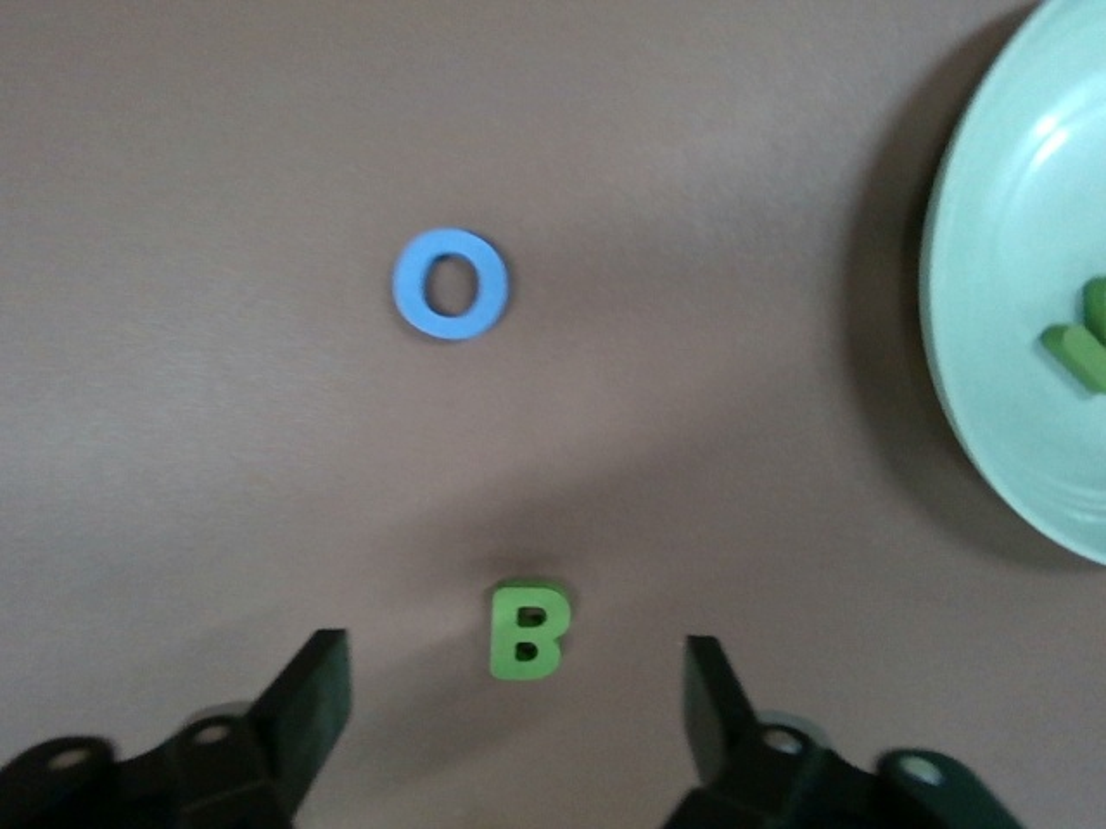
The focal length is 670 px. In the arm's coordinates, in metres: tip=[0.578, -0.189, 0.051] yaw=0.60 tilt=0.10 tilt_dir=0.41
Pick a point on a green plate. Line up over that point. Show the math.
Green plate: at (1003, 294)
Going straight down, the gripper lands at: (510, 597)
Offset right in the image ≈ 0.167 m
Offset up in the image ≈ 0.095 m
Image right, in the arm's axes = (cos(yaw), sin(yaw)) = (cos(0.60), sin(0.60)) = (0.825, 0.565)
Image up, in the arm's axes = (-sin(yaw), cos(yaw)) = (-0.565, 0.825)
Move = offset right × image right + offset up × image up = 0.167 × (0.825, 0.565) + 0.095 × (-0.565, 0.825) = (0.084, 0.173) m
Goal = tip + move = (0.578, -0.189) + (0.084, 0.173) = (0.662, -0.016) m
Length of the move = √(0.084² + 0.173²) = 0.192 m
Lined up before the move (within 0.02 m)? 0.192 ≥ 0.02, so no
